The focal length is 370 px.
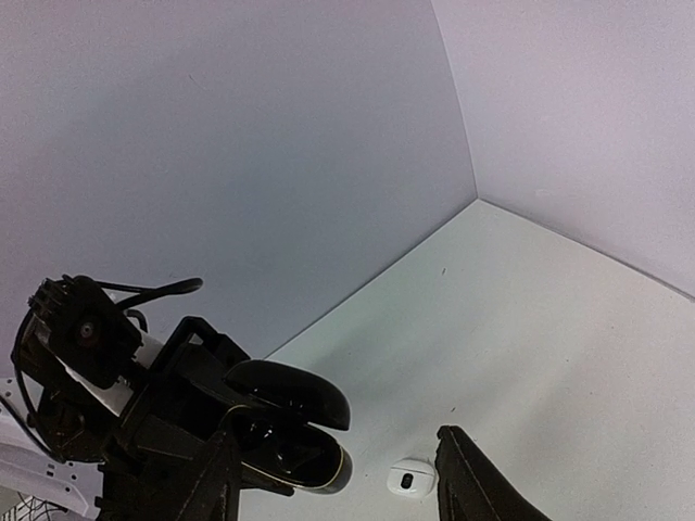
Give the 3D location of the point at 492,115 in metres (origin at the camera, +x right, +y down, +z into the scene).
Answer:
(0.269, -0.257, 0.589)

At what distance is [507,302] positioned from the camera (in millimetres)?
537

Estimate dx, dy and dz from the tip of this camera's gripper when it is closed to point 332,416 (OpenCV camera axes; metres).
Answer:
(-0.002, 0.000, 0.025)

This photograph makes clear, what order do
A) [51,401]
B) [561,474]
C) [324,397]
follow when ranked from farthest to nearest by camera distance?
[561,474] → [51,401] → [324,397]

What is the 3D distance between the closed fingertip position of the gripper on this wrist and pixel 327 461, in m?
0.028

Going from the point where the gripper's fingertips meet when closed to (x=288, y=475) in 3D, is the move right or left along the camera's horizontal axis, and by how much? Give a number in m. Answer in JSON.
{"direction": "left", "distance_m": 0.017}

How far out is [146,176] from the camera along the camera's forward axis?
422mm

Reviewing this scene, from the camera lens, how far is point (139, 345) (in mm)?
162

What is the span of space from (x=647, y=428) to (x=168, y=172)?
2.225 feet

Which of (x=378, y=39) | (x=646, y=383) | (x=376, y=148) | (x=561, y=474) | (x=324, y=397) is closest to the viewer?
(x=324, y=397)

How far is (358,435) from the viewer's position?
18.30 inches

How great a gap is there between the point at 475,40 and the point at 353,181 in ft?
1.036

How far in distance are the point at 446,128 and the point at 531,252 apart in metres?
0.272

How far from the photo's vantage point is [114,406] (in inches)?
6.79

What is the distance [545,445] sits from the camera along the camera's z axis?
359mm

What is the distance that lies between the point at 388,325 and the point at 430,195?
0.262 metres

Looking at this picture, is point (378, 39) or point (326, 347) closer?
point (378, 39)

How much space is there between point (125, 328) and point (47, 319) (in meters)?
0.042

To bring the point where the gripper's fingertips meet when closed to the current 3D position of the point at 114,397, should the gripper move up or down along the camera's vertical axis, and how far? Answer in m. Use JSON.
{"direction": "down", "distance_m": 0.024}

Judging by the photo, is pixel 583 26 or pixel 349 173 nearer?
pixel 583 26

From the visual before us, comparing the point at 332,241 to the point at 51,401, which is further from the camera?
the point at 332,241

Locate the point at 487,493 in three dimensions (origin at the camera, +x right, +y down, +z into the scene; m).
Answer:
(0.030, 0.048, 0.062)

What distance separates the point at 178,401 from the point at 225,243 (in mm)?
358

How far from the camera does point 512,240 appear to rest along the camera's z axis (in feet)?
2.063

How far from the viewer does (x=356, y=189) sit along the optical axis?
596mm

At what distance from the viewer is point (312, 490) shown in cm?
11.5

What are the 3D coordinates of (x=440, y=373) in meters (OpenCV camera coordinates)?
(0.140, 0.157, 0.493)
